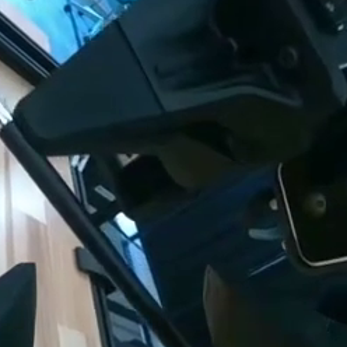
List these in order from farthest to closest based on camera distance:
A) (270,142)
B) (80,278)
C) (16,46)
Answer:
(16,46) → (80,278) → (270,142)

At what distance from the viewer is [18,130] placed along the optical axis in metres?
0.105

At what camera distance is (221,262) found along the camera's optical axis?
227.7 centimetres

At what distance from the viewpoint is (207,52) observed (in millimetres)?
122

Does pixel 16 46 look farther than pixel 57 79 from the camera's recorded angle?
Yes

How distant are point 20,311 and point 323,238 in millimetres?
109

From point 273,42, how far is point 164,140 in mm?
39

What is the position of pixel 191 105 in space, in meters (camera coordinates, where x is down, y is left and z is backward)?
(-0.017, -0.004, -0.116)

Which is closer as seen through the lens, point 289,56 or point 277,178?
point 289,56

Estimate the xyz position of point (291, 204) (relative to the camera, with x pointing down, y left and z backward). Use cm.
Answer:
(1.1, -3.9, -16.5)

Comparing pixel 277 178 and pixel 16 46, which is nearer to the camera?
pixel 277 178

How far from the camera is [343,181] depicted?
154 mm

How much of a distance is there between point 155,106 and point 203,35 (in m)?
0.024

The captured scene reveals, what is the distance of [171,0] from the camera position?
4.77 inches

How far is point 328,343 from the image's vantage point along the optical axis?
0.234 ft

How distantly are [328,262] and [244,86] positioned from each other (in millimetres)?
70

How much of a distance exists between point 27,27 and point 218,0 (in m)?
0.568

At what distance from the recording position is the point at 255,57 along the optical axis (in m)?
0.124

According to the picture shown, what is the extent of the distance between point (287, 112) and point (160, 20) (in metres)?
0.040

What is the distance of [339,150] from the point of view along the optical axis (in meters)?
0.155

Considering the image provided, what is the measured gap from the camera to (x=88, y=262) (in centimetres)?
43.4

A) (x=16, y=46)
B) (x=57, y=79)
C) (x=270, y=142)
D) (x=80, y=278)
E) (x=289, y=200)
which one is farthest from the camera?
(x=16, y=46)

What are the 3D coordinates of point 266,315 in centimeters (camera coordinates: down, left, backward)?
(2.5, -1.6, -8.1)
